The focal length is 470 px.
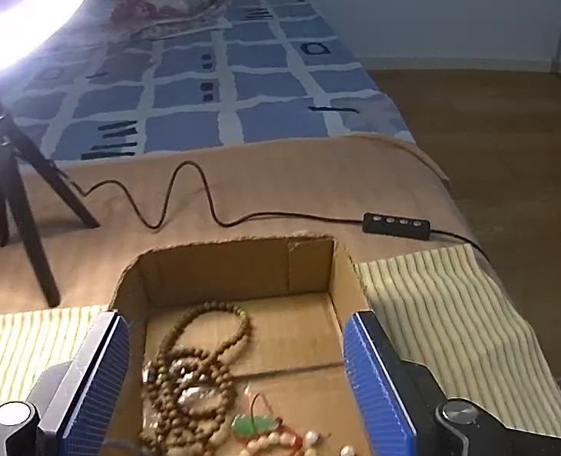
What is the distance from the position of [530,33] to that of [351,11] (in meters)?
0.792

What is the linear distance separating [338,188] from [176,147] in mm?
244

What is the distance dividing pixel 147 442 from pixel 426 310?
9.58 inches

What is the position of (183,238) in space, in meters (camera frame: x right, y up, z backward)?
(-0.098, -0.011, -0.471)

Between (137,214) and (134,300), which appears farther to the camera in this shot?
(137,214)

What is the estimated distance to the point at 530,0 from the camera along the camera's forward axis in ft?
5.080

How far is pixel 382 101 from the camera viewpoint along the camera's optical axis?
741 millimetres

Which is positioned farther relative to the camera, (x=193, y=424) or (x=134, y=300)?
(x=134, y=300)

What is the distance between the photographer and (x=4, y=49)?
303 mm

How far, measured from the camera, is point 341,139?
0.621 meters

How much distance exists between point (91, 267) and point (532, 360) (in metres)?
0.414

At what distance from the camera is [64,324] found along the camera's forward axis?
1.234 feet

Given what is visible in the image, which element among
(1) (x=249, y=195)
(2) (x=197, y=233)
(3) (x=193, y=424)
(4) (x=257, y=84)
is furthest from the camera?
(4) (x=257, y=84)

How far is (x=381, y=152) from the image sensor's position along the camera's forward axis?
0.596 meters

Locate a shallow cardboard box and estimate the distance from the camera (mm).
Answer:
[327, 273], 387 mm

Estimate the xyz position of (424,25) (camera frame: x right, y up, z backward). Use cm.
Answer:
(55.5, 74.4, -160.4)

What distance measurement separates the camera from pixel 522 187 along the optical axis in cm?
109.8

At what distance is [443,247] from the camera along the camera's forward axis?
453 mm

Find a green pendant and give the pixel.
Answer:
(252, 427)
